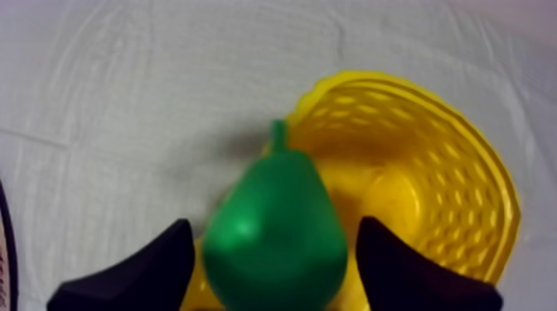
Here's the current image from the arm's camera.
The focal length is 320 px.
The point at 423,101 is 9.6 cm above the table.
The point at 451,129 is 8.9 cm above the table.
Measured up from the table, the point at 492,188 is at 8.6 cm.
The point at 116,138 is 0.0 cm above the table.
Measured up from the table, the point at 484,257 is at 7.4 cm.
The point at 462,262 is 5.6 cm above the table.
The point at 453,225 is 3.7 cm above the table.
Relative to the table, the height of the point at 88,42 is 0.0 cm.
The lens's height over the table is 26.6 cm.
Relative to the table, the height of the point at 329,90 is 10.0 cm.
